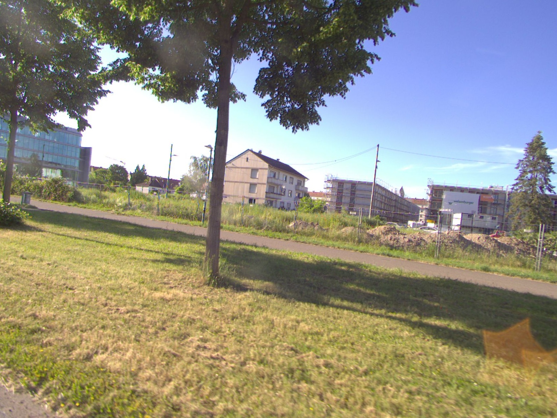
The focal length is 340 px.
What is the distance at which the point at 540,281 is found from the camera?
11.8 metres

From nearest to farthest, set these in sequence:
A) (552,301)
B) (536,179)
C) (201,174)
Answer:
1. (552,301)
2. (536,179)
3. (201,174)

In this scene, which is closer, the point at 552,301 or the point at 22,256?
the point at 22,256

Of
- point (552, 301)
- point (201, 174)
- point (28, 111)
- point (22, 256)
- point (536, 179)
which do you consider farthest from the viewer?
point (201, 174)

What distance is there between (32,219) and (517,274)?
19.7 metres

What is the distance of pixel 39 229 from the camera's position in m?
12.2

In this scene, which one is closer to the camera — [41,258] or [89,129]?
[41,258]

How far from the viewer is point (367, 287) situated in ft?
26.3

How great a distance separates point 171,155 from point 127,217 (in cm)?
2801

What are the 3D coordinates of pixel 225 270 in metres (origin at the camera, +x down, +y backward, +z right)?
(1.27, -7.32, -1.14)

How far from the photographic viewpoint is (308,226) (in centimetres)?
2092

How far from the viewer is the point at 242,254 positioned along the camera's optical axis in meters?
10.7

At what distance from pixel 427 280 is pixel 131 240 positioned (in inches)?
374

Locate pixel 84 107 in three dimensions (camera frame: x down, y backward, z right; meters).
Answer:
(-3.48, -12.18, -6.93)

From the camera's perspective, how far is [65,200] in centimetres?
2867

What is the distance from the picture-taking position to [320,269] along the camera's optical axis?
9.28m

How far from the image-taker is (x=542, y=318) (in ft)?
21.6

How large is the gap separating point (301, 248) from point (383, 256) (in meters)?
3.41

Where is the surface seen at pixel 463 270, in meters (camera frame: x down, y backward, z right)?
(2.17, -12.75, 6.79)

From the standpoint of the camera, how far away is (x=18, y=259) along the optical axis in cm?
695

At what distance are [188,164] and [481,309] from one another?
72.1 meters

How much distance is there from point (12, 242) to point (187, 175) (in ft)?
225

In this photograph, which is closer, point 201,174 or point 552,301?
point 552,301
